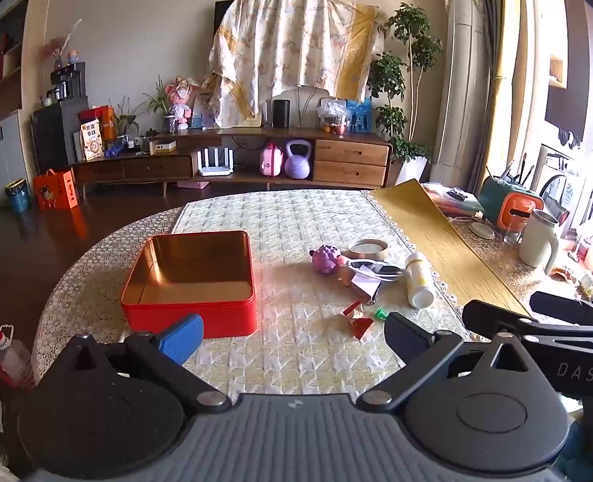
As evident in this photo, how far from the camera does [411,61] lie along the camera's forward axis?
1541 millimetres

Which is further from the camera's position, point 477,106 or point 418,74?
point 418,74

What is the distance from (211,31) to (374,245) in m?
2.001

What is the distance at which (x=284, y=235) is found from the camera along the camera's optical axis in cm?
60.0

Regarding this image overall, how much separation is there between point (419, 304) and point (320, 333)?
168 millimetres

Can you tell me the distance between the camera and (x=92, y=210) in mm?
1754

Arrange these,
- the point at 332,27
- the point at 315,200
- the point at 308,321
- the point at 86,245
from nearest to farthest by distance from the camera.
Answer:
the point at 308,321
the point at 315,200
the point at 86,245
the point at 332,27

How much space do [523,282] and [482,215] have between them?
1.145ft

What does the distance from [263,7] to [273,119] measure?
87.6 cm

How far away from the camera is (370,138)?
6.056 ft

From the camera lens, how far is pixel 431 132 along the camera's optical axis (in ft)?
5.966

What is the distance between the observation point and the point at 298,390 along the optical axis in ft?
0.963

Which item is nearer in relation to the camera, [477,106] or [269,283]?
[269,283]

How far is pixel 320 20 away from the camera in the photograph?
1499mm

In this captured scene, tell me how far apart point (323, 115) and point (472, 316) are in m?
1.820

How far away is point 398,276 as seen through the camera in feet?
1.511

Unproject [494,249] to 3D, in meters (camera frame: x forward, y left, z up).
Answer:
(0.612, -0.519, -0.019)

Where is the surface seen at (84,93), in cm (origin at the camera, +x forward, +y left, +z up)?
(171.3, 187.4, 132.8)

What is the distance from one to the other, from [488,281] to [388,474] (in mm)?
595

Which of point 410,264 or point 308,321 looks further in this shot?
point 410,264

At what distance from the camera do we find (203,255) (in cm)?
49.1

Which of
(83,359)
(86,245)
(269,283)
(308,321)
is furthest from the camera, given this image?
(86,245)

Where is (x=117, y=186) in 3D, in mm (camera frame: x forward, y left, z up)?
(2086, 1564, 487)
